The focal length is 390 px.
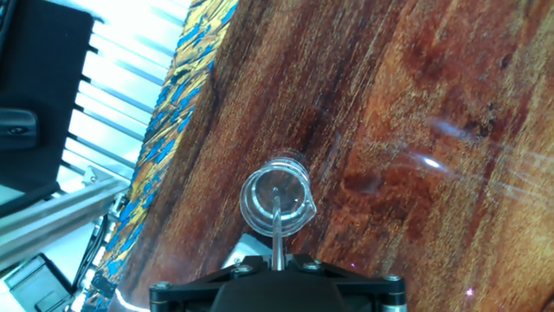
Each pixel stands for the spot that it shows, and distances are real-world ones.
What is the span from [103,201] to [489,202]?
490mm

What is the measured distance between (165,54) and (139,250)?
273 mm

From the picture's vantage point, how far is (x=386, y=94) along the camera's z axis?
19.88 inches

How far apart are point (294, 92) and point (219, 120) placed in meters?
0.108

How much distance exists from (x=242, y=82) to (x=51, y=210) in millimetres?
265

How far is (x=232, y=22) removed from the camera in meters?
0.505

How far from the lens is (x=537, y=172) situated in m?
0.506

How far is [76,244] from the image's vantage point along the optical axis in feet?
1.816

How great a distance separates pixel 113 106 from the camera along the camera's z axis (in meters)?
0.532

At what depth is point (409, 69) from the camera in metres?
0.499

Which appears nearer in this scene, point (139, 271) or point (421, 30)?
point (421, 30)

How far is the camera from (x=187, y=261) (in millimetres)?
553

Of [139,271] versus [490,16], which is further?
[139,271]

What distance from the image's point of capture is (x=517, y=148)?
50.4 centimetres

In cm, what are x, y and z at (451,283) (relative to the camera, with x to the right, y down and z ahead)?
(23.2, 16.6, 53.3)

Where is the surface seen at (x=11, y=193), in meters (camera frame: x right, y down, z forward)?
(-0.380, 0.045, 0.552)

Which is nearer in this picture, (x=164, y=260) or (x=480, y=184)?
(x=480, y=184)
